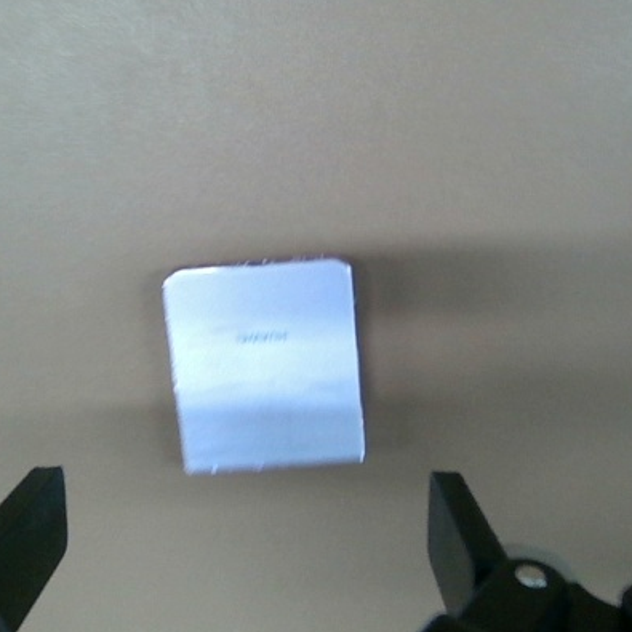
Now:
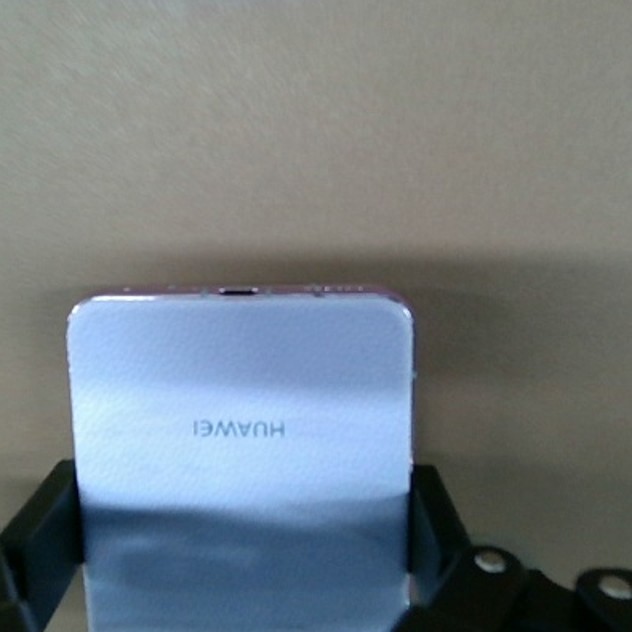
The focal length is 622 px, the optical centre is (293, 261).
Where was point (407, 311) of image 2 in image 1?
[350, 268]
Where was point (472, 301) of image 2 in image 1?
[391, 259]
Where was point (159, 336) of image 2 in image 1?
[210, 290]
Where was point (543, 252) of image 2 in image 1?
[431, 226]
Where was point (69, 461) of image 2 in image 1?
[158, 371]
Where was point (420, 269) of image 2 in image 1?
[358, 242]
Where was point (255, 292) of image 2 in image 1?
[264, 262]
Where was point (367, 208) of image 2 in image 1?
[323, 208]
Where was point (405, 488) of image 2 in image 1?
[355, 370]
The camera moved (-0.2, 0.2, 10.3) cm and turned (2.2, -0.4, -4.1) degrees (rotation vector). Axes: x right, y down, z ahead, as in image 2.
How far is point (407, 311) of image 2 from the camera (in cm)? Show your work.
Match in image 1: (350, 268)
Lens distortion: small
Corrected for the turn = (350, 268) rotated by (-2.2, 0.4, 4.1) degrees = (353, 296)
Shift in x = 353 - 407 = -54 px
Pixels from centre = 353 - 293 = 60 px
Depth = (focal length · move right - pixels from centre · move ahead) / shift = (622 · (-0.2) - 60 · 10.3) / (-54) = (-124.4 - 618) / (-54) = -742.4 / (-54) = 13.7 cm
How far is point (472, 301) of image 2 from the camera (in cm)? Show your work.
Match in image 1: (391, 259)
Lens distortion: small
Corrected for the turn = (391, 259) rotated by (-2.2, 0.4, 4.1) degrees = (395, 290)
Shift in x = 395 - 472 = -77 px
Pixels from centre = 395 - 293 = 102 px
Depth = (focal length · move right - pixels from centre · move ahead) / shift = (622 · (-0.2) - 102 · 10.3) / (-77) = (-124.4 - 1050.6) / (-77) = -1175 / (-77) = 15.3 cm
